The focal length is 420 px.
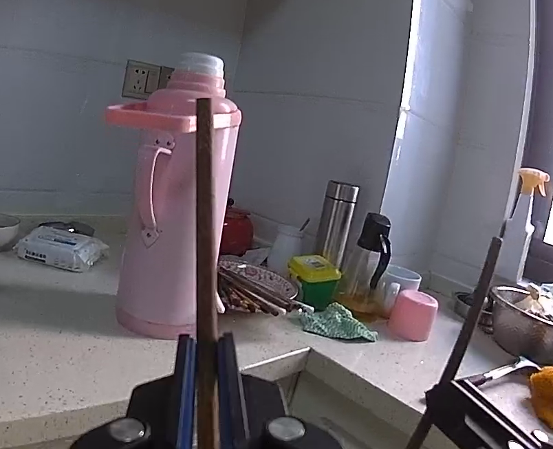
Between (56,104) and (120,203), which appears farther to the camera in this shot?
(120,203)

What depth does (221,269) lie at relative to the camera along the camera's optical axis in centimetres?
74.8

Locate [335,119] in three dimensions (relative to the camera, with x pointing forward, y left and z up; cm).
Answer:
(88.6, -12.9, 22.2)

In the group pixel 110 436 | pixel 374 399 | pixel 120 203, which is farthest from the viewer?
pixel 120 203

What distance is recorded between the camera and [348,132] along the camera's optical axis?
862mm

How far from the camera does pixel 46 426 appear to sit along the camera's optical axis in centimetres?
33.1

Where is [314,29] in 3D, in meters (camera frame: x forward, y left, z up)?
(0.918, -0.102, 0.453)

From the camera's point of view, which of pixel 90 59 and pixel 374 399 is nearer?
pixel 374 399

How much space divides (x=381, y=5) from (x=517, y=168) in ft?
1.666

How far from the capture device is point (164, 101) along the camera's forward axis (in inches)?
19.17

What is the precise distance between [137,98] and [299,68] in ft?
1.277

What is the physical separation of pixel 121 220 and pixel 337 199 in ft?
1.707

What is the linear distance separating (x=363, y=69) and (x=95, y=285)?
66.4 cm

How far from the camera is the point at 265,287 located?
2.212 feet

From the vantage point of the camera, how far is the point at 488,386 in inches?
22.42

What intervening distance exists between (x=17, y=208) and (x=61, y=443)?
607mm

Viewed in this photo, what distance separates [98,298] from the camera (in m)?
0.606

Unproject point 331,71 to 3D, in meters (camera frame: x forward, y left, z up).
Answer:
(0.887, -0.129, 0.333)

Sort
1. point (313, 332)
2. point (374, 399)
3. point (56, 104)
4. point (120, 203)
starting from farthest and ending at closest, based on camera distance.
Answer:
point (120, 203) > point (56, 104) > point (313, 332) > point (374, 399)

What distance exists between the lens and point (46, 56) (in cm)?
75.3

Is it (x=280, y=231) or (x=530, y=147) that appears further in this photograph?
(x=530, y=147)

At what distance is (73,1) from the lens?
2.479 ft

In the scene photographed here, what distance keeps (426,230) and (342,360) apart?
534 millimetres
